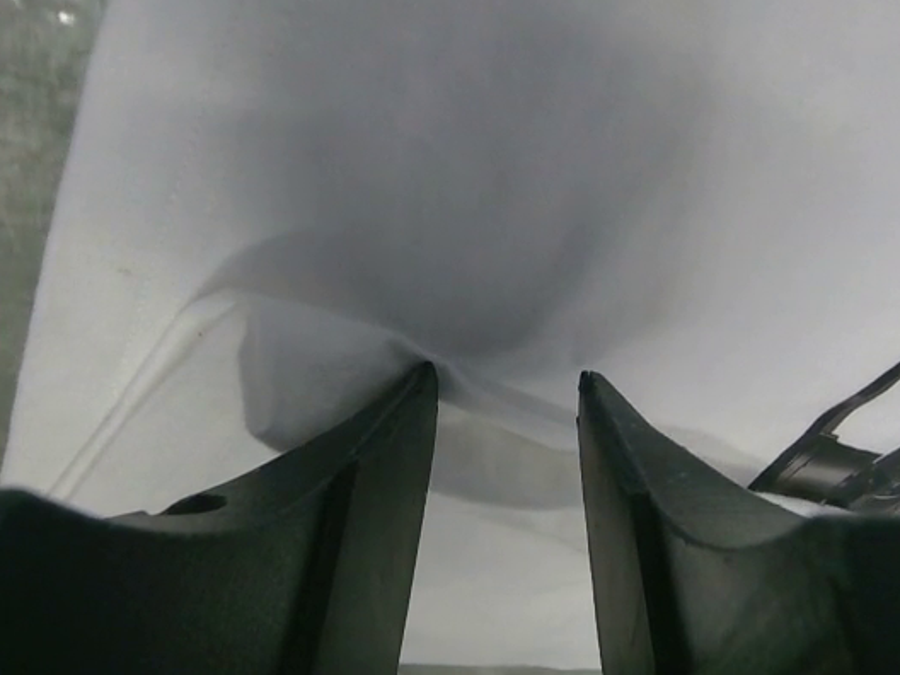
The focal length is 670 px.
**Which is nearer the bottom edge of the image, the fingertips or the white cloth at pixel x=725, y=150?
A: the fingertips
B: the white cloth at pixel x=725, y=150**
A

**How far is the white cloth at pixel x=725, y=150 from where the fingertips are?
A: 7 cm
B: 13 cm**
A

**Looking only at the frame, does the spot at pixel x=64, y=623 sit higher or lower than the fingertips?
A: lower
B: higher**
A

